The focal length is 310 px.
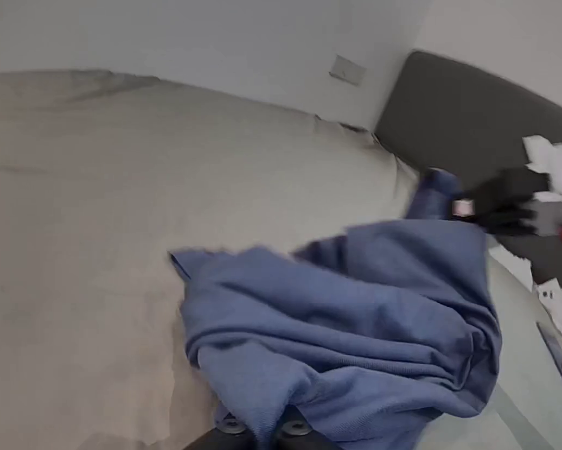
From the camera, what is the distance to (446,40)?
113.6 cm

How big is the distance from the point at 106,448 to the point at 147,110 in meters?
0.756

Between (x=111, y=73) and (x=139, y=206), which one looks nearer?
(x=139, y=206)

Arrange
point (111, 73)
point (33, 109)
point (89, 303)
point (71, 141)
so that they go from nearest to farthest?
point (89, 303), point (71, 141), point (33, 109), point (111, 73)

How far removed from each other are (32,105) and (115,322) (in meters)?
0.689

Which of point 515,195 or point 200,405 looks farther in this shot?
point 515,195

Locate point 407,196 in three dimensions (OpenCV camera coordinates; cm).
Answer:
(34.9, -8.5, 81.3)

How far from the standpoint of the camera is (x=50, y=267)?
0.240 m

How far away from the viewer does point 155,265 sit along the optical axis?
0.294 meters

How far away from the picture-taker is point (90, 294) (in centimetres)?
23.5

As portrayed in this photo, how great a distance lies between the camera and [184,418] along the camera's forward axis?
179mm

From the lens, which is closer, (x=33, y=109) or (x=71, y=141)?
(x=71, y=141)

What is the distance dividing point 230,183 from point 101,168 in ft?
0.681

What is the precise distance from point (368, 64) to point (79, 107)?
1.215 metres

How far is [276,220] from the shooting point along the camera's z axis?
45.0 centimetres

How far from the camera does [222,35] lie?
3.500 feet

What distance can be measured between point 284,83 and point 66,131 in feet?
3.213

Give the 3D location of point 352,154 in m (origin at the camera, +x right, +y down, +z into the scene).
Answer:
(0.232, -0.230, 0.977)

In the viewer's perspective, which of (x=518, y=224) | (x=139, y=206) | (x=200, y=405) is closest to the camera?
(x=200, y=405)

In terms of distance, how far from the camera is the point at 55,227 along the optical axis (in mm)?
284

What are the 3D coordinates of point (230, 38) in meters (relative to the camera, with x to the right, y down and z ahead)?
(-0.190, -0.743, 1.085)

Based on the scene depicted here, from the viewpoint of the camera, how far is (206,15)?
1.000m

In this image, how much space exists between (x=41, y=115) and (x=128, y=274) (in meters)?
0.541
